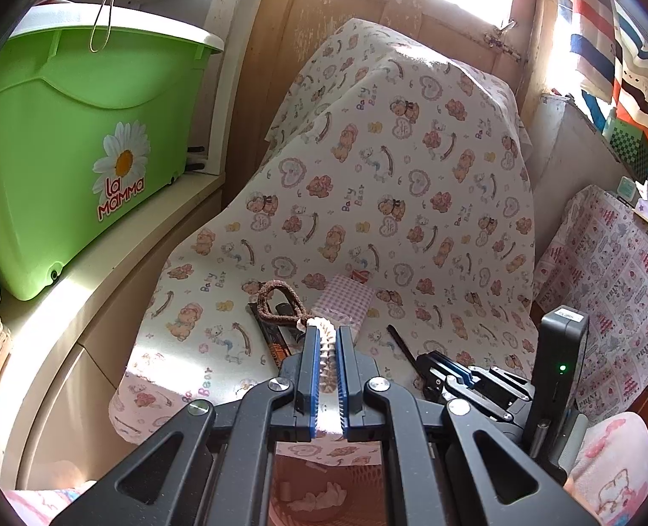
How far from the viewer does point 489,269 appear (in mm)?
386

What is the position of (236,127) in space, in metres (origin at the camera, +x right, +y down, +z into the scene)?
(-0.217, -0.338, 0.559)

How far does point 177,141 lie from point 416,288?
17.75 inches

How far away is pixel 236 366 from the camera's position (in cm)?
20.4

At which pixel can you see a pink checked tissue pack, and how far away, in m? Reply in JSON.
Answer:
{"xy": [344, 299], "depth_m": 0.267}

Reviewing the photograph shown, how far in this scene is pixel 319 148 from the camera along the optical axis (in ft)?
0.903

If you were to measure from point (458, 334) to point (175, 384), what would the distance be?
1.080 feet

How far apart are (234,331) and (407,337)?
191 millimetres

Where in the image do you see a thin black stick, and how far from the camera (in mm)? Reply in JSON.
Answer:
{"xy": [401, 343], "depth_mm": 270}

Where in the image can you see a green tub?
[72,152]

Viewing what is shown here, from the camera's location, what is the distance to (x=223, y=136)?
0.433 metres

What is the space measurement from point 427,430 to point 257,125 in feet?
2.170

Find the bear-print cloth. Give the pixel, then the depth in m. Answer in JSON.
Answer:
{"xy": [391, 195], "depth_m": 0.321}

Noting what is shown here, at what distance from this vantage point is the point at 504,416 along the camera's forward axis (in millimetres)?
126

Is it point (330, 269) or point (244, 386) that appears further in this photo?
point (330, 269)

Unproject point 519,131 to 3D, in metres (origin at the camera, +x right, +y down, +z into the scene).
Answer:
(0.439, -0.297, 0.407)

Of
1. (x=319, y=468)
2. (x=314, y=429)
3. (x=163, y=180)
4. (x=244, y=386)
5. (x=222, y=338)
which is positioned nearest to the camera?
(x=314, y=429)

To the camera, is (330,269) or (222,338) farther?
(330,269)

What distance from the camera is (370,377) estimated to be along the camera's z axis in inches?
3.40

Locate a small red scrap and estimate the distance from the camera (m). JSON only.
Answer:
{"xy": [361, 275], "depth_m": 0.327}

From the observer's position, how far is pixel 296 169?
0.279 m

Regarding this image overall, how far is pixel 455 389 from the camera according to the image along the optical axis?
16.4cm
